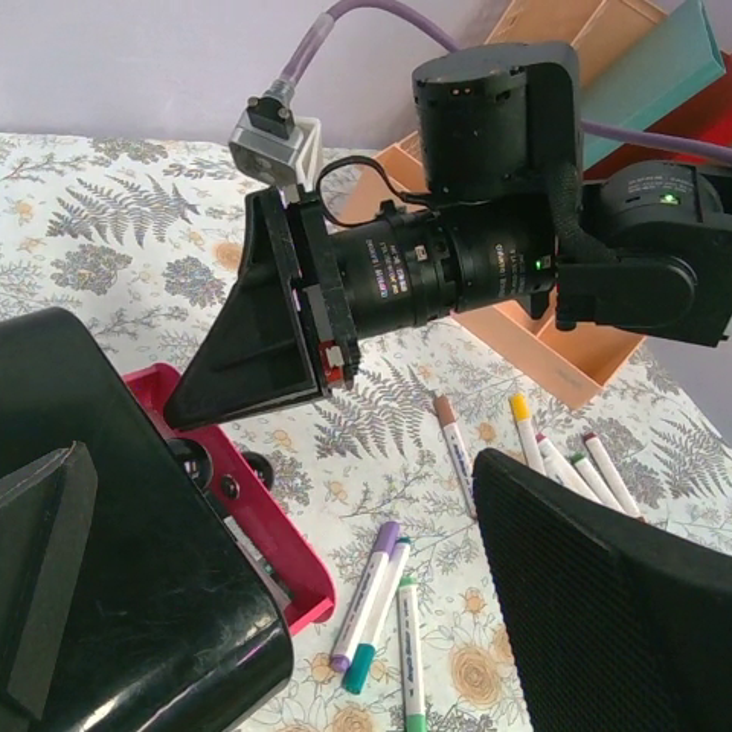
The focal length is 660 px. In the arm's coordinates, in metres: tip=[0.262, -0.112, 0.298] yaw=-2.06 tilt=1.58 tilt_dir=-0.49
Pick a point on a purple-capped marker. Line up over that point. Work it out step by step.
Purple-capped marker: at (359, 616)
Going straight down, the gripper lands at: (172, 617)
Offset right in the image ~ 0.158 m
Offset up in the image ~ 0.080 m
Image right, in the arm's axes = (cos(yaw), sin(yaw)) = (cos(-2.06), sin(-2.06)) = (-0.470, -0.883)
Image up, in the arm's axes = (-sin(yaw), cos(yaw)) = (0.883, -0.470)
Move = offset right * image right + offset up * image up = 0.158 * (-0.470, -0.883) + 0.080 * (0.883, -0.470) = (-0.004, -0.177) m
New position = tip + move = (0.262, -0.112) + (-0.004, -0.177) = (0.258, -0.289) m
Length of the move = sqrt((-0.004)**2 + (-0.177)**2) = 0.177 m
Lined up to begin with (within 0.02 m)? 0.177 >= 0.02, so no
